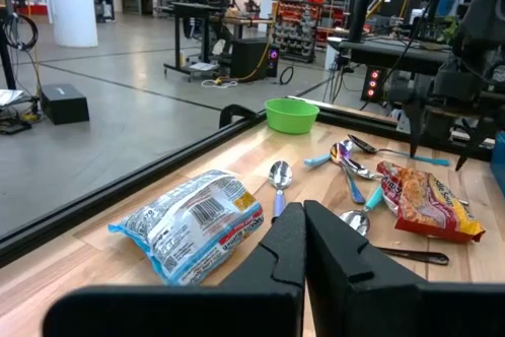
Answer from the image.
what depth is the green bowl at
Measure in centimetres. Roughly is fine.
about 76cm

what depth is the food packet at (192,225) at
Measure in centimetres. Roughly is fine.
about 30cm

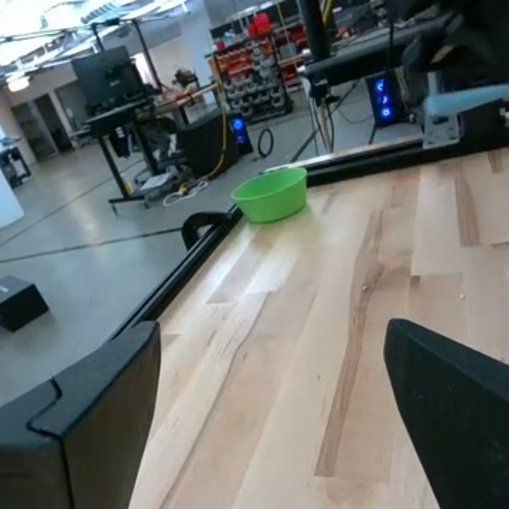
what depth is the green bowl at
Measure in centimetres. Roughly is fine.
about 68cm

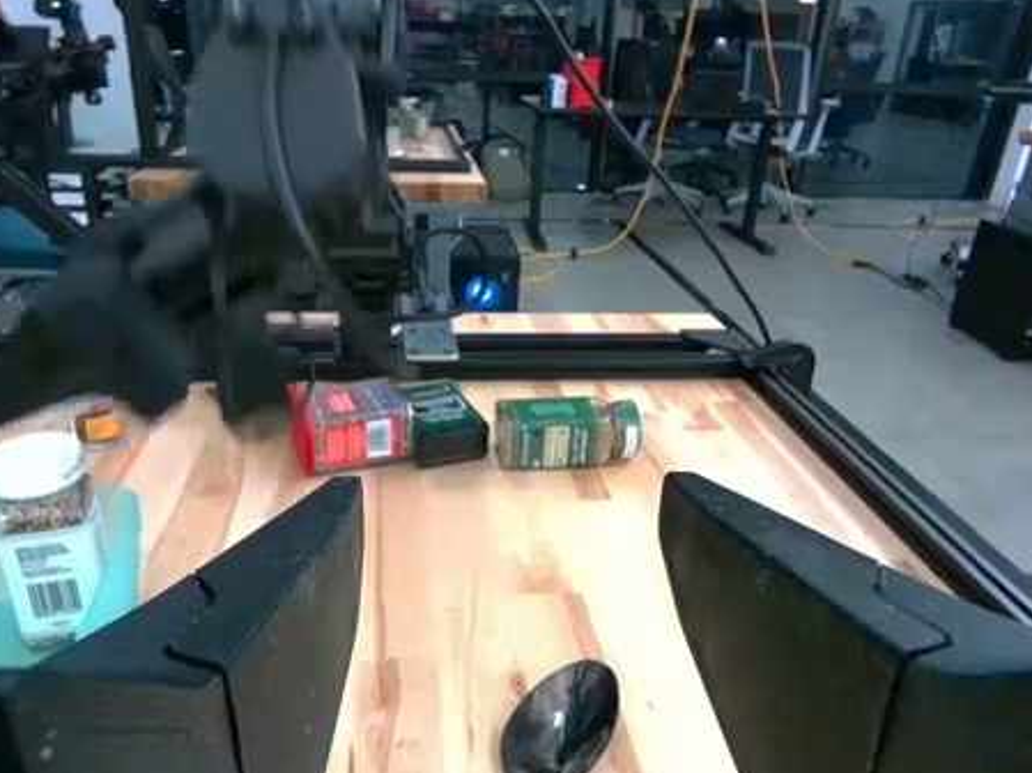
what depth is the computer tower at (1030,270) at
Measure in centimetres. Roughly is fine.
about 274cm

